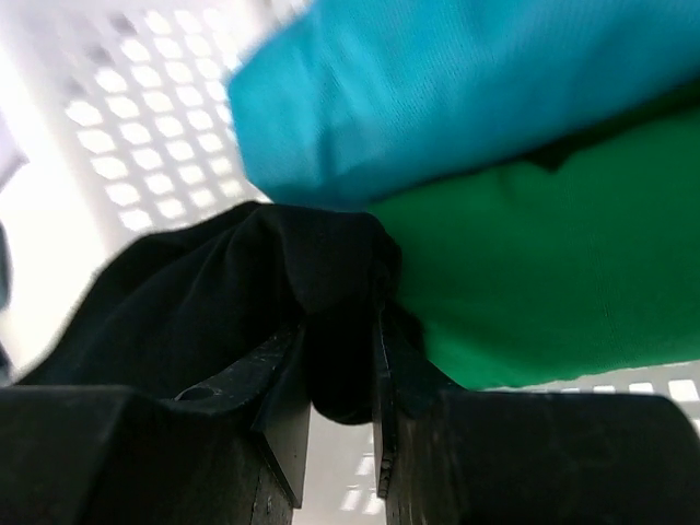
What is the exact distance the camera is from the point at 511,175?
13.5 centimetres

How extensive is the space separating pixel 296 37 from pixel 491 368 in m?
0.13

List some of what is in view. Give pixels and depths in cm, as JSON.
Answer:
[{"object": "green shirt", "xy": [547, 275], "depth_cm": 13.3}]

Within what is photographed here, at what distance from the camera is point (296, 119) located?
5.64 inches

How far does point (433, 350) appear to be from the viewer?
0.15m

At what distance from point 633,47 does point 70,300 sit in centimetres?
47.3

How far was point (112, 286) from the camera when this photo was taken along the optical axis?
0.506 feet

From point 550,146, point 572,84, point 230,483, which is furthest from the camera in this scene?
point 550,146

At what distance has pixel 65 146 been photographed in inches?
12.75

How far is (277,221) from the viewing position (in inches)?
5.10

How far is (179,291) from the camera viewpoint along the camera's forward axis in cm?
14.3

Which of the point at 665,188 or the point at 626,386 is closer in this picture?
the point at 665,188

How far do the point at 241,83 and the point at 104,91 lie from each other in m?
0.19

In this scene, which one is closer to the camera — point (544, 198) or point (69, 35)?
point (544, 198)

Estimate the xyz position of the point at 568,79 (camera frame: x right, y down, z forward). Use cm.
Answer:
(5.4, -4.6, 10.9)

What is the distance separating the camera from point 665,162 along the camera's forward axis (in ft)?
0.38

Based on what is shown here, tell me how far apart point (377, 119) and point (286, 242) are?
0.05 meters

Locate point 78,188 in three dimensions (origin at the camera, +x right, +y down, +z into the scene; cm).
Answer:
(-22.2, -5.7, 33.6)
